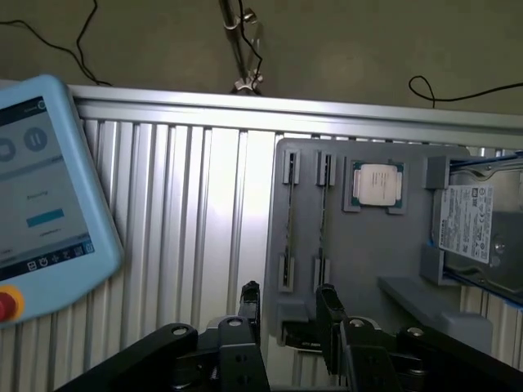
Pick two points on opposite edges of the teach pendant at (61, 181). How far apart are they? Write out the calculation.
Physical size ≈ 22.6 cm
Edge pixels: (61, 82), (61, 308)
Size in the image = 308 − 82 = 226 px
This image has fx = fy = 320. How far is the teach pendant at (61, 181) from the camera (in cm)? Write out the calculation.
Distance from the camera = focal length × physical size ÷ size in the image = 320 × 22.6 ÷ 226 = 32.0 cm
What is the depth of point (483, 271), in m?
0.248
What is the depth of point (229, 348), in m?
0.091
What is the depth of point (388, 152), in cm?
33.7
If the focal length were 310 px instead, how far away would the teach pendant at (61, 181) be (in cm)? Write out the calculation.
Distance from the camera = focal length × physical size ÷ size in the image = 310 × 22.6 ÷ 226 = 31.0 cm
